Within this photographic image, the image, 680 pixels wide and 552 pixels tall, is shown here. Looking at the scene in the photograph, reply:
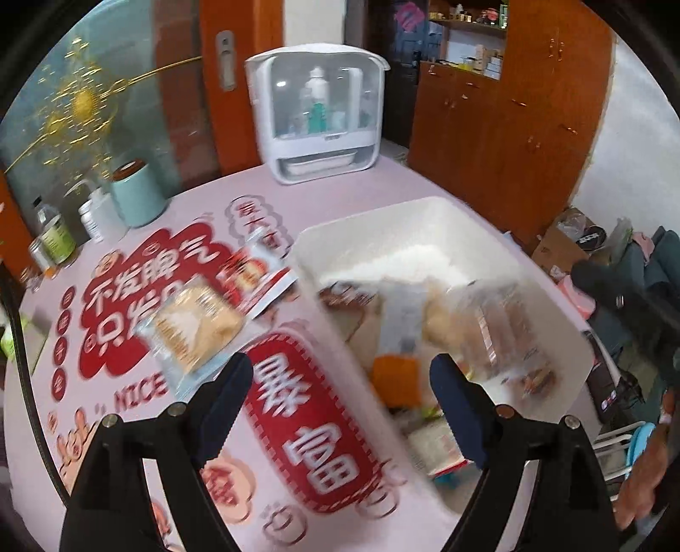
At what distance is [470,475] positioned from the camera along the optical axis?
0.629ft

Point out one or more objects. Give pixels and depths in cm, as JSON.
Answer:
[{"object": "red printed mat", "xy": [314, 425], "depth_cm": 23.6}, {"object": "white bin", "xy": [429, 207], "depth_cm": 35.4}, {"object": "pale green cup", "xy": [138, 195], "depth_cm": 39.8}]

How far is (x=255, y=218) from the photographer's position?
450 mm

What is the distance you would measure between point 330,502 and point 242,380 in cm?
18.5

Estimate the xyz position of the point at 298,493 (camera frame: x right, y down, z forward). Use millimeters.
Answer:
(-38, 194, 189)

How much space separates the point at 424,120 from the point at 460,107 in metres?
0.37

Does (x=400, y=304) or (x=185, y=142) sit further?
(x=185, y=142)

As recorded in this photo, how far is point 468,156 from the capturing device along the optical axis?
154.7cm

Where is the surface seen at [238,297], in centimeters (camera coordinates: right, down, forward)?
(-12.1, 1.1, 30.1)

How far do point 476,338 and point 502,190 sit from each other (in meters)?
1.71

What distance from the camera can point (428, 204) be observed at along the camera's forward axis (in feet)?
1.15

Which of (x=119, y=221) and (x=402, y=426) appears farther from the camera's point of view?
(x=119, y=221)

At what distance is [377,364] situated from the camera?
0.23 metres

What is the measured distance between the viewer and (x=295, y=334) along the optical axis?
0.30m

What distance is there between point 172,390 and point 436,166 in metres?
2.18

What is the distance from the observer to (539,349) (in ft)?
0.73

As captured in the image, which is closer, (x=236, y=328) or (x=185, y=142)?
(x=236, y=328)

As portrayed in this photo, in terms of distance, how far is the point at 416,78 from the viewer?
1.95 m
